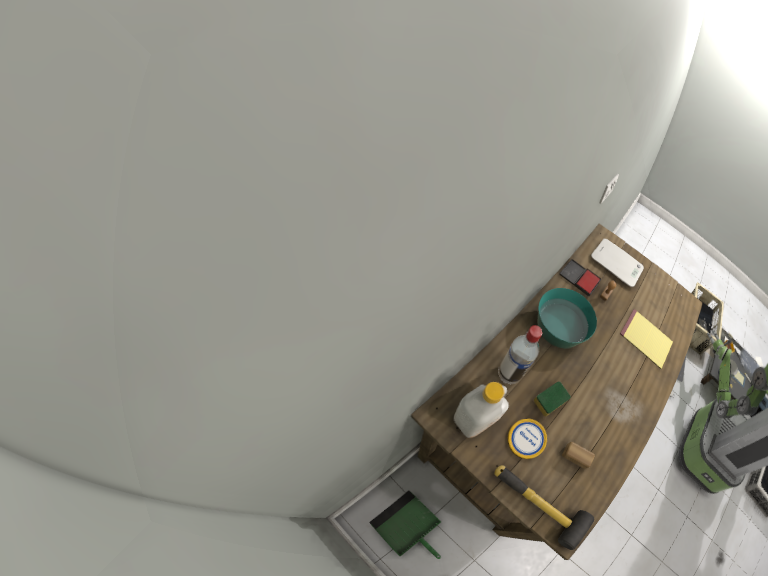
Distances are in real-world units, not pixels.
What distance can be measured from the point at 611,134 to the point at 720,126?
2.369 meters

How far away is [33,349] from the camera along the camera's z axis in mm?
143

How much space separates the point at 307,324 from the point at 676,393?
7.586 ft

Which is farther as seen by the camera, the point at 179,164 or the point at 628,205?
the point at 628,205

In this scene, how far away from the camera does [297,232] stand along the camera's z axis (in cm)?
26.3

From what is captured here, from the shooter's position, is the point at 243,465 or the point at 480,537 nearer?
the point at 243,465

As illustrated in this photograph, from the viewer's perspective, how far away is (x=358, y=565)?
1.013 m

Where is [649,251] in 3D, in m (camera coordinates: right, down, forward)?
(2.180, -0.300, 2.239)

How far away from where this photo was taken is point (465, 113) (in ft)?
1.007

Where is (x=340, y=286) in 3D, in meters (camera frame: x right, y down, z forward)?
(-0.044, -0.002, 0.346)

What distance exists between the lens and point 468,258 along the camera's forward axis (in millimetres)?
526

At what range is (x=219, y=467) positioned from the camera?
398mm

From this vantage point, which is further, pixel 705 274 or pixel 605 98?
pixel 705 274

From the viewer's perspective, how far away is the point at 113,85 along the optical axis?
0.111m

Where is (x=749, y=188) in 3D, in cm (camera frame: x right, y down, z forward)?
(298.4, -81.2, 158.2)

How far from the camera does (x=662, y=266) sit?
7.012 feet

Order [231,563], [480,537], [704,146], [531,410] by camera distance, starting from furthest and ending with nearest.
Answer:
[704,146]
[480,537]
[531,410]
[231,563]

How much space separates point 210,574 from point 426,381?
2.058ft

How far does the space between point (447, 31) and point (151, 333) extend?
332mm

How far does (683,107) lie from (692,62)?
16.03 inches

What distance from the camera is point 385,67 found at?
21.6 cm

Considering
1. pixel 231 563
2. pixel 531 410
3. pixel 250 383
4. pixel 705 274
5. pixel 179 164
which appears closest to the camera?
pixel 179 164

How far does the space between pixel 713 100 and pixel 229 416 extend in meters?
3.379
